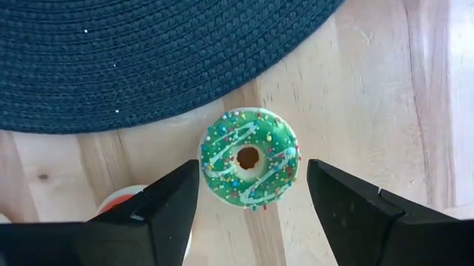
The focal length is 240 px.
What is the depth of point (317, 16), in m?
0.117
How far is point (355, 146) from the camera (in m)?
0.129
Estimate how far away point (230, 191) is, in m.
0.112
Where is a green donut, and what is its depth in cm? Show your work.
Pixel: (249, 129)
Opposite edges: (215, 194), (282, 120)
Size in pixels = √((282 - 215)² + (194 - 120)²) = 100 px
Physical size ≈ 4.7 cm
Distance from the camera = focal length × physical size / size in pixels = 240 × 4.7 / 100 = 11.3 cm
